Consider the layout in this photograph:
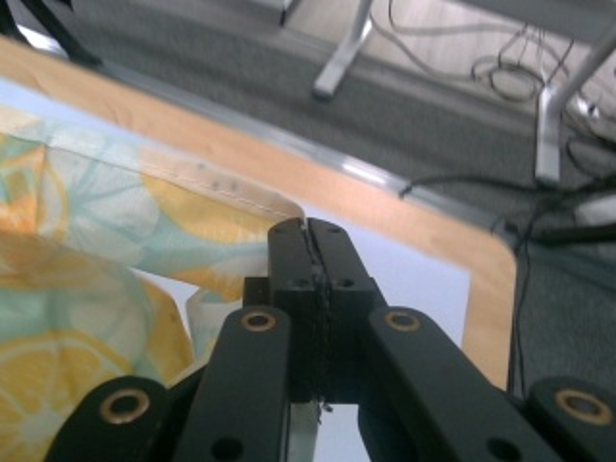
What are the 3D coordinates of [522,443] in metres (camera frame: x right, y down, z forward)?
(0.024, 0.024, 0.049)

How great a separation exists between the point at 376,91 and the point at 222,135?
4.003 feet

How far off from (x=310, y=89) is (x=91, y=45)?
747 mm

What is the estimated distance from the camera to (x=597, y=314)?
1149 millimetres

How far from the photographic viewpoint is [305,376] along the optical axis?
82 millimetres

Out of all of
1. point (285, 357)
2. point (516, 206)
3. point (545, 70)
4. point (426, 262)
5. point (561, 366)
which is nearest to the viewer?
point (285, 357)

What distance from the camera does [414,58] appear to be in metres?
1.634

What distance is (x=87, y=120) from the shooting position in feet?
1.066

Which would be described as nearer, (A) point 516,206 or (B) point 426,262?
(B) point 426,262

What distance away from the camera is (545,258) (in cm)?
121.2

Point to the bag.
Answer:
[6, 239]

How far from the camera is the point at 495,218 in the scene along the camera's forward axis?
1.269 meters

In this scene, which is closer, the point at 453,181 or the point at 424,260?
the point at 424,260

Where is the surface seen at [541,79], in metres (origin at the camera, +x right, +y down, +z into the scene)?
(0.904, -0.589, 1.711)

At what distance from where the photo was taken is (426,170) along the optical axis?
1317 millimetres

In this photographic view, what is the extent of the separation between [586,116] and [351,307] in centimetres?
190.6

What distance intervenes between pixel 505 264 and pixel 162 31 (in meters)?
1.466

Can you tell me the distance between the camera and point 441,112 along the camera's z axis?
58.50 inches
